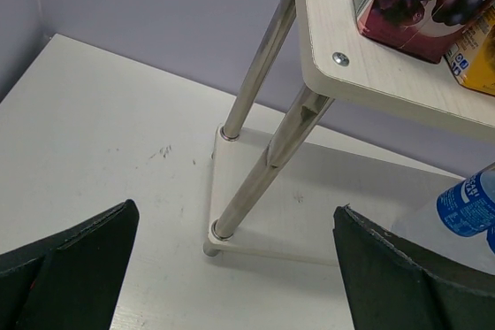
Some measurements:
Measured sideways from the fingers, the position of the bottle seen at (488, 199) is 281 mm right.
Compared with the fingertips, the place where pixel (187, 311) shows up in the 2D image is lower.
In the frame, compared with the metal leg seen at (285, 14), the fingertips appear lower.
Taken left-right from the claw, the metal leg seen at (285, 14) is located 42 mm right.
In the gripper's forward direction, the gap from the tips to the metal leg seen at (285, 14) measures 271 mm.
